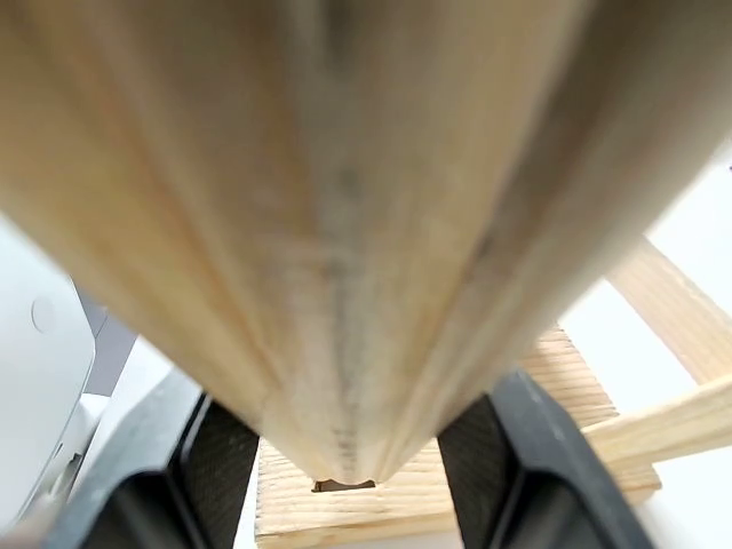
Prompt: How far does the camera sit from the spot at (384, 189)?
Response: 1.3 in

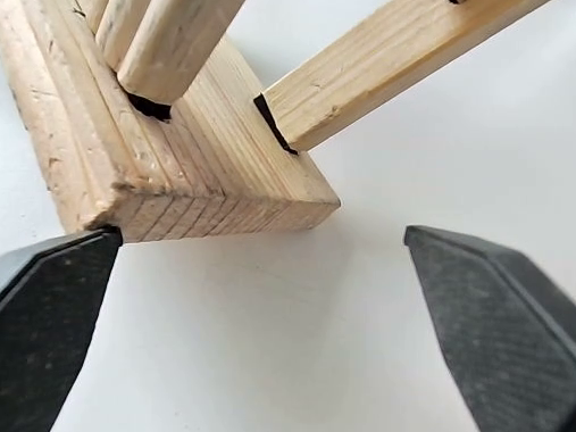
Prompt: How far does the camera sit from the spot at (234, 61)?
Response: 7.2 in

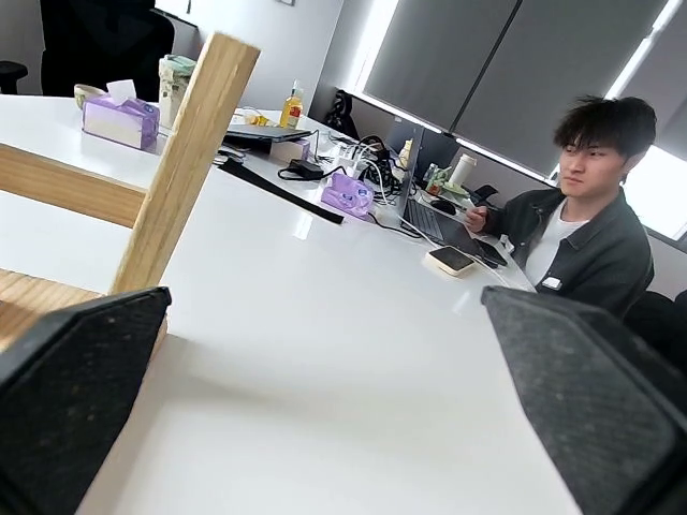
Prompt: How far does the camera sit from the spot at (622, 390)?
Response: 2.0 in

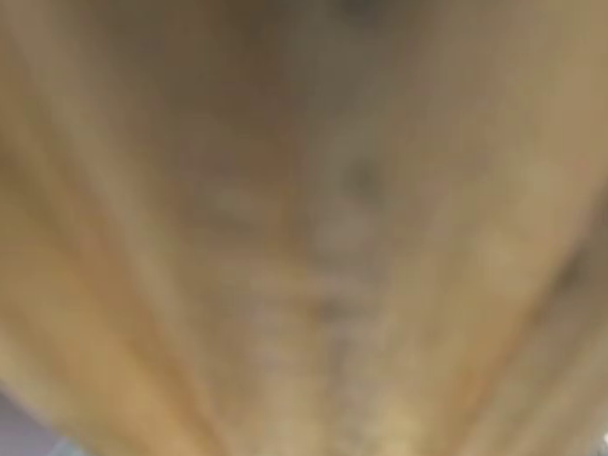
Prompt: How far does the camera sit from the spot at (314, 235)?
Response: 1.6 in

